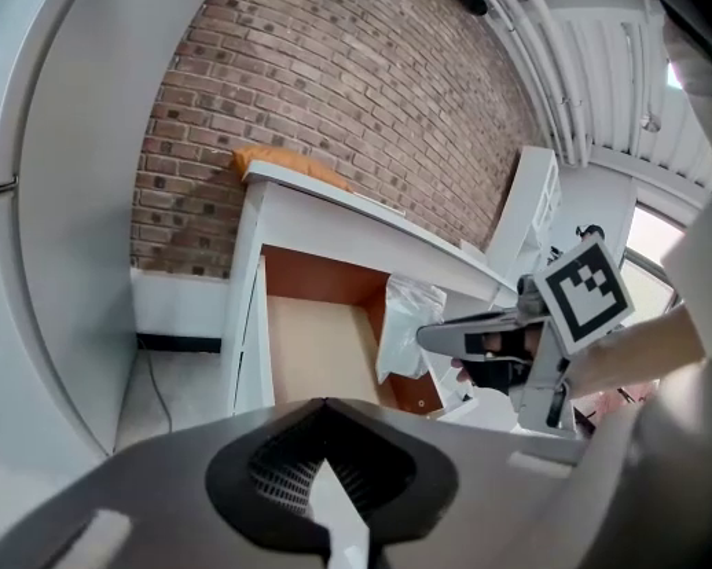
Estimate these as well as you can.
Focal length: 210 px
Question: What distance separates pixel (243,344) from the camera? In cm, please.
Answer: The depth is 28.9 cm.

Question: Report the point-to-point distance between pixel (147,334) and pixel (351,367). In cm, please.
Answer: Around 83.9 cm.

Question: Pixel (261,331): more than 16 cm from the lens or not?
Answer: Yes

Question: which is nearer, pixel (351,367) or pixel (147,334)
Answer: Closer: pixel (351,367)

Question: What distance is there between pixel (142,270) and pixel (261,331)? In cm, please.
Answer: Best guess: 73.6 cm.

